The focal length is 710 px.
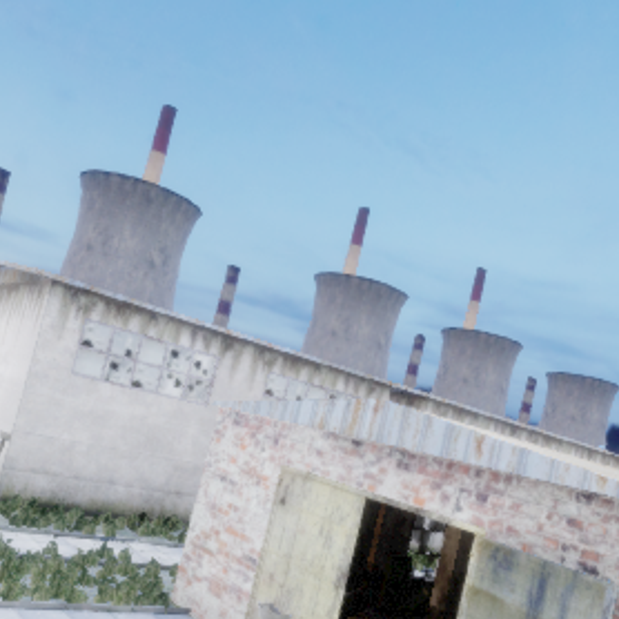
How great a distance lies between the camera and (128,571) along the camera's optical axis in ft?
61.2

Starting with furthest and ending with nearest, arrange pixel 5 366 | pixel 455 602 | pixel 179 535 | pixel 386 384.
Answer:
pixel 386 384 → pixel 5 366 → pixel 179 535 → pixel 455 602

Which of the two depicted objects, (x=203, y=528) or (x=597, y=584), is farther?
(x=203, y=528)

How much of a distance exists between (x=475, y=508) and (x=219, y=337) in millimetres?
19422

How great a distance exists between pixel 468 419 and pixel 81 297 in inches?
836

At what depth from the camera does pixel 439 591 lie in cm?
1816

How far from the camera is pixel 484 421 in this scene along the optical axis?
38209 mm

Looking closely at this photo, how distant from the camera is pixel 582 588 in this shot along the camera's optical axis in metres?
8.52

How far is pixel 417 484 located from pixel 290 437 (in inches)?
160

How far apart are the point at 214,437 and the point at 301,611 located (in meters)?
5.73

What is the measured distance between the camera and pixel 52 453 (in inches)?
995

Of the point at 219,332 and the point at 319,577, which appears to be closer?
the point at 319,577

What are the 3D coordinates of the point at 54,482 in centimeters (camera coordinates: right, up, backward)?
(-904, -633, -2528)

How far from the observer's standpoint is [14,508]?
930 inches

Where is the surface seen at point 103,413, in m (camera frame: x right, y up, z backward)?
(-7.53, -4.01, -26.33)

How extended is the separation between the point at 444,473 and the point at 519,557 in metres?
2.18

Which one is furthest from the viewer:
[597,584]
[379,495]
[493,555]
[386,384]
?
[386,384]

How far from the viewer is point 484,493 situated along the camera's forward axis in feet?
35.2

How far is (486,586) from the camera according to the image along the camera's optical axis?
9994mm

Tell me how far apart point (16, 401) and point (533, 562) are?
2051cm

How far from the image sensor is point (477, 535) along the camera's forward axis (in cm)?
1050

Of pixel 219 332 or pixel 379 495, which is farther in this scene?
pixel 219 332

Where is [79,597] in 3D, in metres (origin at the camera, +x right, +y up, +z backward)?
(-5.09, -6.49, -15.41)
